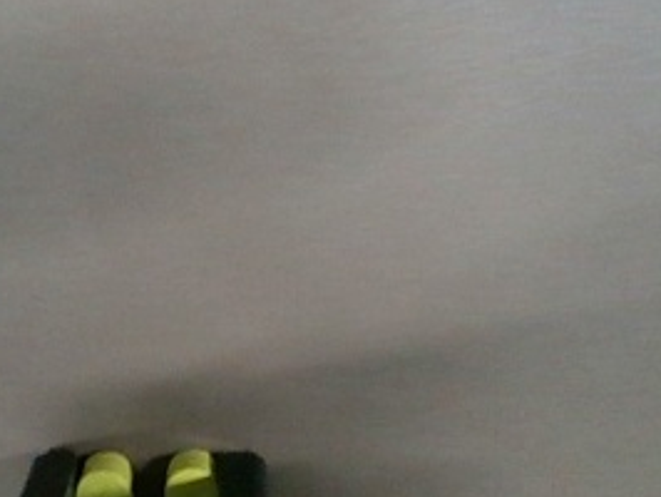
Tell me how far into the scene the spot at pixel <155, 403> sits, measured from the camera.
The spot at pixel <155, 403> sits about 15.4 centimetres away.
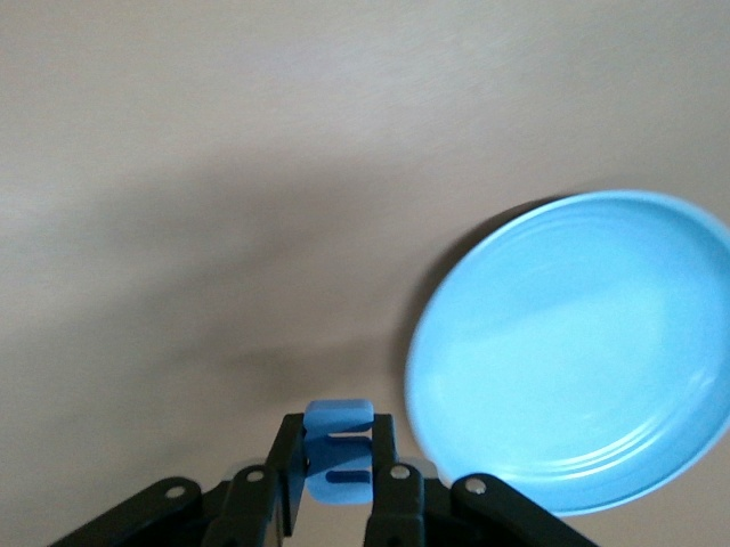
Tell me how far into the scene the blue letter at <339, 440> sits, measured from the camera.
The blue letter at <339, 440> sits about 14.6 centimetres away.
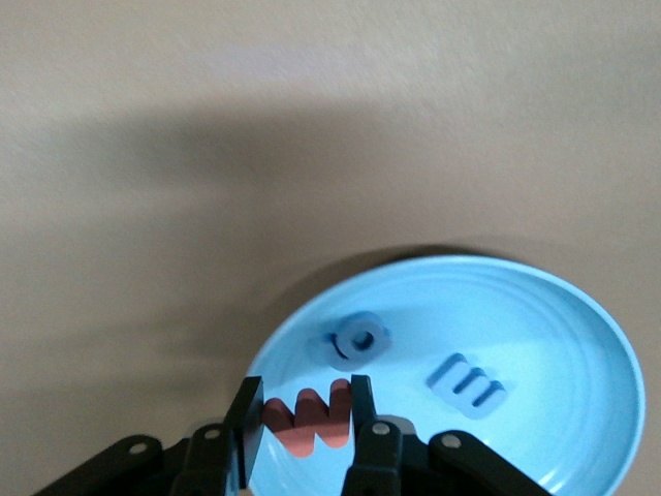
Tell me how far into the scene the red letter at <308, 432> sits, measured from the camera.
The red letter at <308, 432> sits about 14.4 centimetres away.
